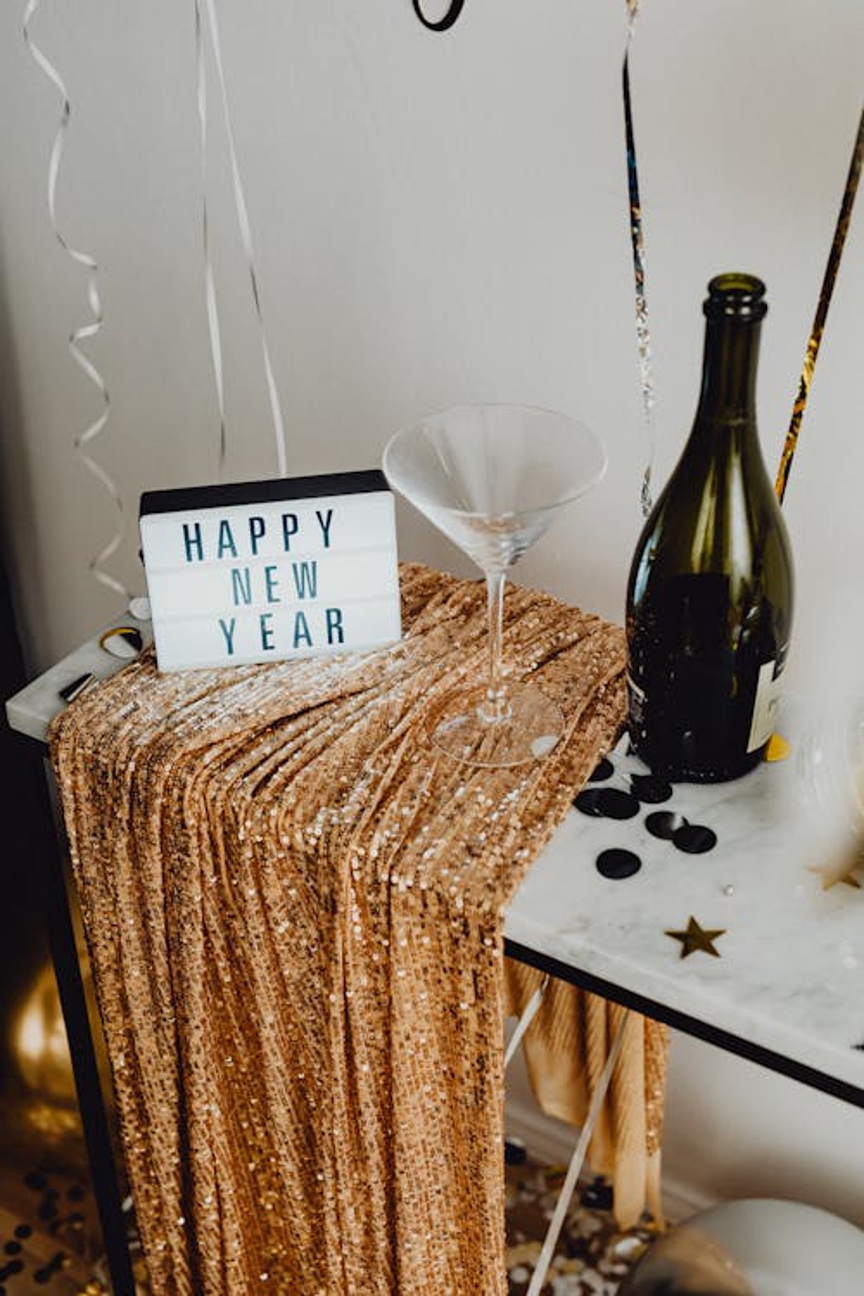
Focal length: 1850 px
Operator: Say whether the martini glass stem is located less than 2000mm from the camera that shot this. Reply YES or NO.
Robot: YES.
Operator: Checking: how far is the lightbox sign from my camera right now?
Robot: 1065mm.
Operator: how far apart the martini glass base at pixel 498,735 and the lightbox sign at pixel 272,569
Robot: 163mm.
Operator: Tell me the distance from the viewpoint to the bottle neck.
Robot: 928mm.
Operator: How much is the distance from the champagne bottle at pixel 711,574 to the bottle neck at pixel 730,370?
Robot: 116mm.
